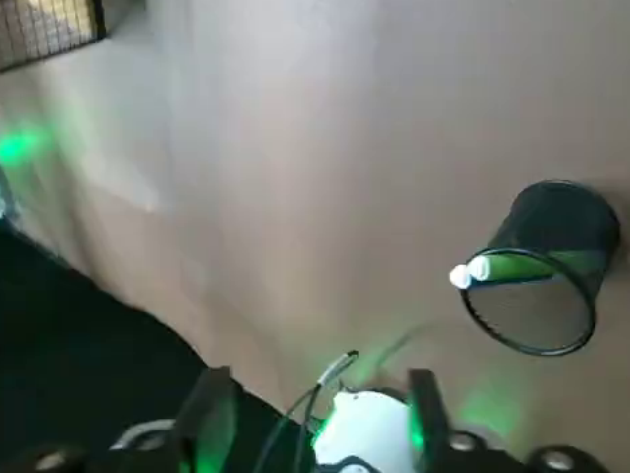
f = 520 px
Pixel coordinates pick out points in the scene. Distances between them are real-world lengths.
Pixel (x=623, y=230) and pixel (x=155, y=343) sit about 84.4 cm from each other.
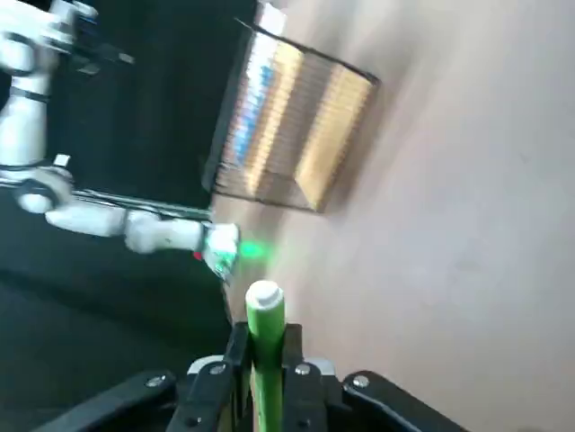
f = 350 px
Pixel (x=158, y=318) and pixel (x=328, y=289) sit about 73.0 cm from each other.
